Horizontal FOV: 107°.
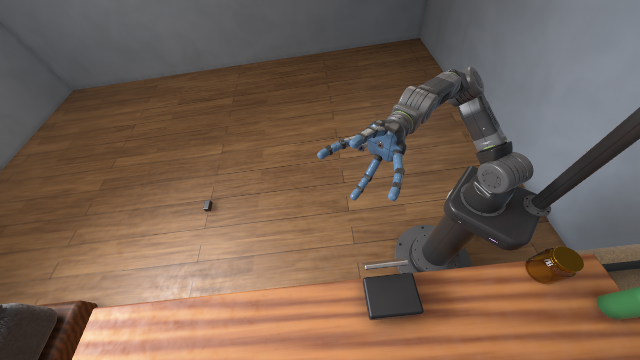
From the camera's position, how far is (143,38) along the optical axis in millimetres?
3149

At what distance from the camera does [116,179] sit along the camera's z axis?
8.005ft

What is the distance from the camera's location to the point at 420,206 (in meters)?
1.898

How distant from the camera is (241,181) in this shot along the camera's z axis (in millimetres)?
2245

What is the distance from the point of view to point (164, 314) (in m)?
0.774

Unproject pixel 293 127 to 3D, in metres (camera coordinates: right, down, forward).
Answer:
(-0.287, -0.569, 2.603)

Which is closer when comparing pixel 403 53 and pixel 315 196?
pixel 315 196

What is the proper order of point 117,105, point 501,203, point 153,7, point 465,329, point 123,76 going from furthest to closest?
point 123,76 → point 117,105 → point 153,7 → point 501,203 → point 465,329

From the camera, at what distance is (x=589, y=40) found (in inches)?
52.16

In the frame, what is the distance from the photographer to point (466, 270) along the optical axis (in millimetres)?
751

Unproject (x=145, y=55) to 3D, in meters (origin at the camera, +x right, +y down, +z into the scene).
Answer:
(-2.413, -1.721, 3.320)

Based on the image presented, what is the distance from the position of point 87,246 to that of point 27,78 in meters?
2.795

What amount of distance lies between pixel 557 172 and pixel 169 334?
2292 millimetres

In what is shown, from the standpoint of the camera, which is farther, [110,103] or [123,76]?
[123,76]

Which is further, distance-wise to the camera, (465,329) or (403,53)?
(403,53)

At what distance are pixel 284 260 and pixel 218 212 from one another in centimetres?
75.5

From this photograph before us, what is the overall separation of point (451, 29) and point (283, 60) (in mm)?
2137

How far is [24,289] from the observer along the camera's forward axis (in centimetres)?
185.8

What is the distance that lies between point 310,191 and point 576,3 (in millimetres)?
2032

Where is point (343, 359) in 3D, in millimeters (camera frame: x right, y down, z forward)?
(64, 490, 656)

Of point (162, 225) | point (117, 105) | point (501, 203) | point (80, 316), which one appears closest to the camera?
point (501, 203)

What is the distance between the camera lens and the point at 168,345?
72.2 centimetres

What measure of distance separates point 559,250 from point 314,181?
1.669m
